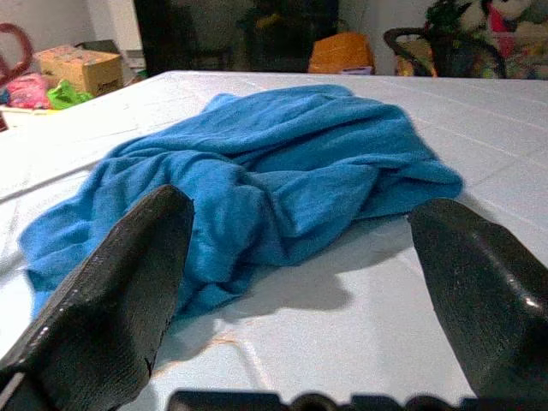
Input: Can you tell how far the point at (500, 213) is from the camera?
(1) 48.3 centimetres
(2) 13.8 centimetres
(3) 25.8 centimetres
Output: 3
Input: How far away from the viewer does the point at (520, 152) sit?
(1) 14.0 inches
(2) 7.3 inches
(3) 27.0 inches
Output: 1
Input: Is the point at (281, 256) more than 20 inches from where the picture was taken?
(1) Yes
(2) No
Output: 2
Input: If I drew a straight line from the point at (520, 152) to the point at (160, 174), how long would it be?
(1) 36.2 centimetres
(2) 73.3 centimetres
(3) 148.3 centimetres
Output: 1
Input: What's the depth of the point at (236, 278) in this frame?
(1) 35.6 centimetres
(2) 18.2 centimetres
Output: 2
